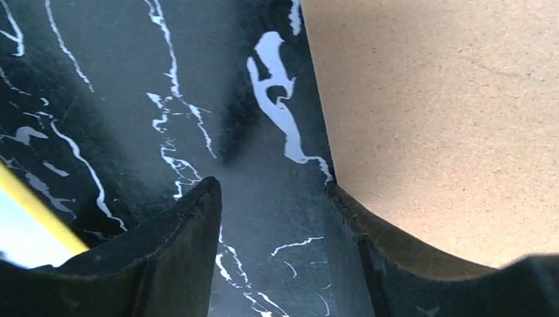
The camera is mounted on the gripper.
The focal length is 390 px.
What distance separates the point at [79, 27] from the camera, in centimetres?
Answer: About 11.5 centimetres from the camera.
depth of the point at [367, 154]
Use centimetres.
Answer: The point at [367, 154] sits about 13.3 centimetres away.
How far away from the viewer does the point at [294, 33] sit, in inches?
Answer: I'd say 4.2 inches.
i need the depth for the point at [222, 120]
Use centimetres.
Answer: I'd estimate 13.4 centimetres.
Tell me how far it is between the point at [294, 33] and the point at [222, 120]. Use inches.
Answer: Just about 1.7 inches.
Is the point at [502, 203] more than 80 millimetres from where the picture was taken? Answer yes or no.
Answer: yes
